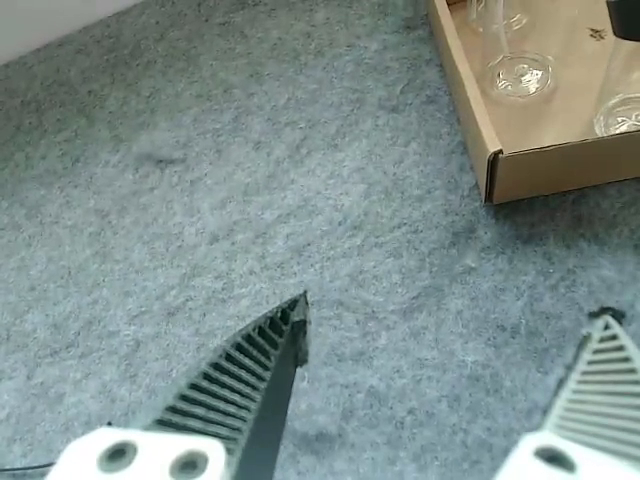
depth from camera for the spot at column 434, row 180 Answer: Its depth is about 23.2 cm.
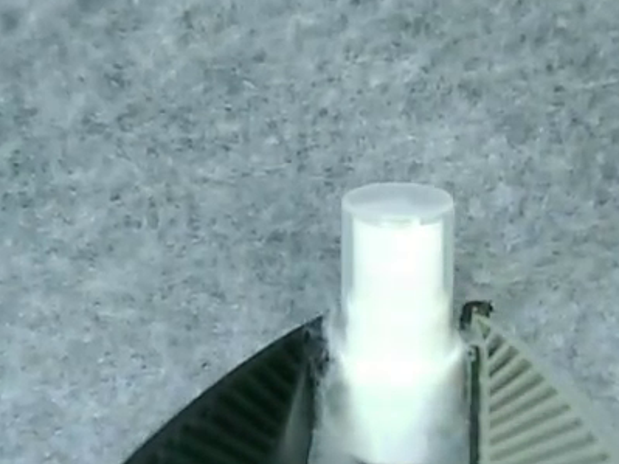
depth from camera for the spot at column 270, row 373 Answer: Its depth is about 11.4 cm.
